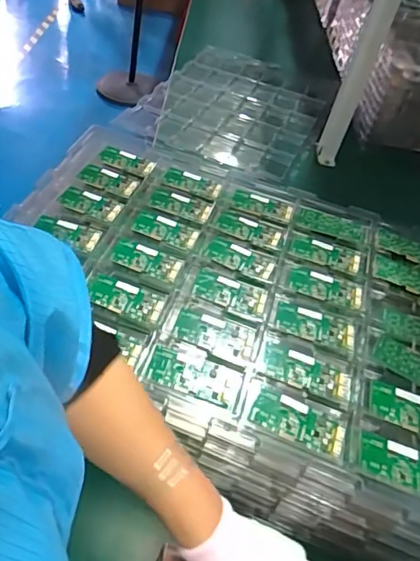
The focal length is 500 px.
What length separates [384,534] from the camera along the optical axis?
561mm

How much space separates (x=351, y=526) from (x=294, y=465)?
9.8 cm

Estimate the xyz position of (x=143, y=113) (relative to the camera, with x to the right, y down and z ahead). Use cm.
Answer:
(-17.6, -43.5, 124.5)

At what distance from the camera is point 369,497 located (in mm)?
532

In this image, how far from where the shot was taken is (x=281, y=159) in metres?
1.207

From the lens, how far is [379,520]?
1.795ft

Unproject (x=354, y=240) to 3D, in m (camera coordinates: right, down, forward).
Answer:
(0.206, -0.065, 0.778)

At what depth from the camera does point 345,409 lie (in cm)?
58.4

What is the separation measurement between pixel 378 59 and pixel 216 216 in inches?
31.38

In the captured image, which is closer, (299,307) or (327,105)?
(299,307)

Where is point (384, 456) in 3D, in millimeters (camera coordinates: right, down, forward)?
(170, 173, 558)

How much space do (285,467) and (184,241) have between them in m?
0.318

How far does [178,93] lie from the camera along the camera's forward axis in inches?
53.15

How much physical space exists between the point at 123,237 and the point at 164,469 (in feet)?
1.162

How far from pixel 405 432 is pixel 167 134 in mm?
862

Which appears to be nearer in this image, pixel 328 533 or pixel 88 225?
pixel 328 533

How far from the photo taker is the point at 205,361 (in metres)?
0.590

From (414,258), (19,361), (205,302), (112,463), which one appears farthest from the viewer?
(414,258)

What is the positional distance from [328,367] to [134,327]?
0.228 meters

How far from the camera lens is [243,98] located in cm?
139.2

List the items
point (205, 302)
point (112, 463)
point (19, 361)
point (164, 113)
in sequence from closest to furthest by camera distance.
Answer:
point (19, 361), point (112, 463), point (205, 302), point (164, 113)

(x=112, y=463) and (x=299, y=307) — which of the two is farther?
(x=299, y=307)

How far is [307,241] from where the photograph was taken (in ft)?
2.511
